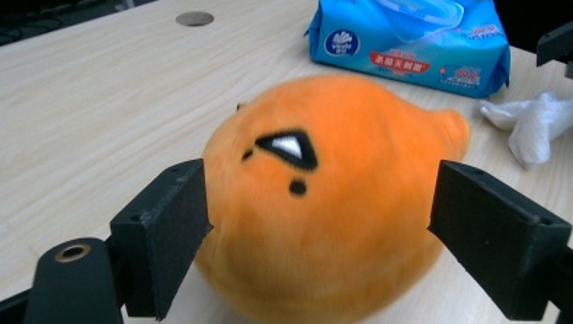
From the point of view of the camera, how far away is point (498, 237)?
7.1 cm

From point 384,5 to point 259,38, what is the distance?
153 millimetres

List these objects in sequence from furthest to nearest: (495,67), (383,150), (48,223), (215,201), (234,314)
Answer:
(495,67), (48,223), (234,314), (383,150), (215,201)

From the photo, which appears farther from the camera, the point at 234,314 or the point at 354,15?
the point at 354,15

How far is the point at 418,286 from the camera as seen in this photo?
7.40 inches

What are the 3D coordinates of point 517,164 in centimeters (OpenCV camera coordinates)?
(19.6, 0.3, 26.3)

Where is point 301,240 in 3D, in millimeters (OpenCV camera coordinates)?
(5, 26, 105)

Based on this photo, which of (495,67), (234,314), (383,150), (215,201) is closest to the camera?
(215,201)

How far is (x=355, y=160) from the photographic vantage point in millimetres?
114

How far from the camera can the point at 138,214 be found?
6.6 cm

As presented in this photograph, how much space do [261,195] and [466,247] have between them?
63 mm

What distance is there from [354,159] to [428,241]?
0.131 ft

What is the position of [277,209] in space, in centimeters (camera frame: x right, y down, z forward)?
(-0.3, 1.6, 10.6)

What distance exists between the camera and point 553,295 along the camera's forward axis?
0.064m

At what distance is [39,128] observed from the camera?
0.861ft

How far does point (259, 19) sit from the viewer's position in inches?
16.68

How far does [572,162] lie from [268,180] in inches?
11.86

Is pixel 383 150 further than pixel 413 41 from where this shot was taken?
No

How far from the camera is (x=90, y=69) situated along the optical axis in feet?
1.063

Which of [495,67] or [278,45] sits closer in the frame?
[495,67]

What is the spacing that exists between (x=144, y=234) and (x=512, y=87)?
411mm

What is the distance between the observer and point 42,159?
0.241 meters

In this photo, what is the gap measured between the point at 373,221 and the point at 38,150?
0.262 metres
